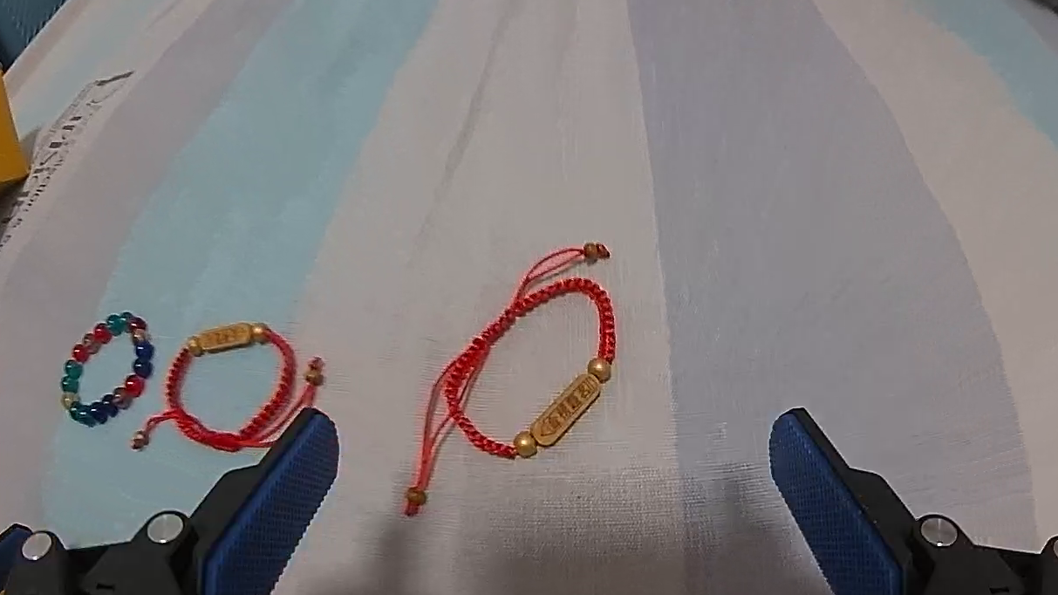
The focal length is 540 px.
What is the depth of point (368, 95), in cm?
29.2
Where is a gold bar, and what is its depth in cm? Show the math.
Position in the image: (547, 429)
Opposite edges: (536, 441), (597, 378)
Span in pixels = sqrt((597 - 536)^2 + (441 - 378)^2) = 88 px
True span ≈ 2.9 cm
Depth = focal length * true span / span in pixels = 540 * 2.9 / 88 = 17.8 cm
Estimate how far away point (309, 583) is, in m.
0.145
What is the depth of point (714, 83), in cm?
27.7
